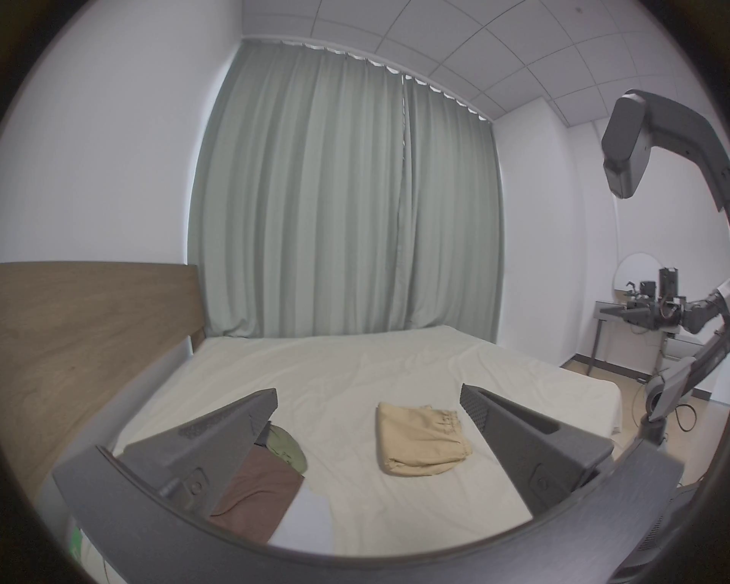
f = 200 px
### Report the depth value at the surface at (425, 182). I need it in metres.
1.502 m

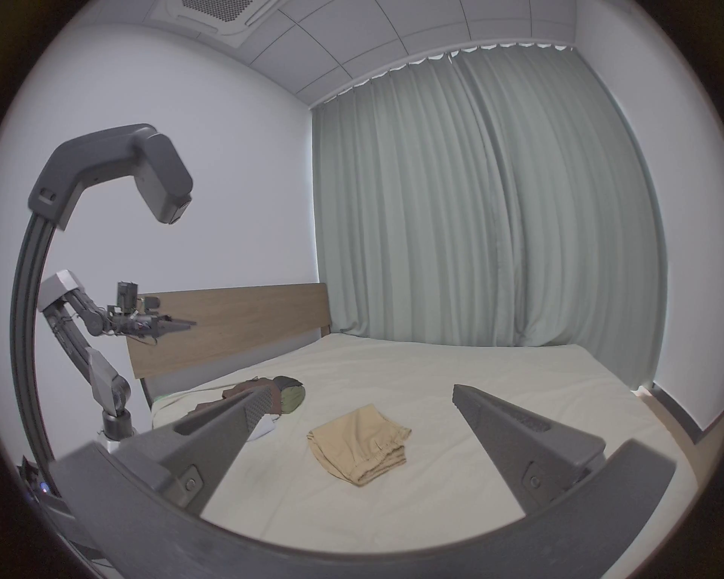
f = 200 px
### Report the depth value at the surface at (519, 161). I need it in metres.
0.903 m

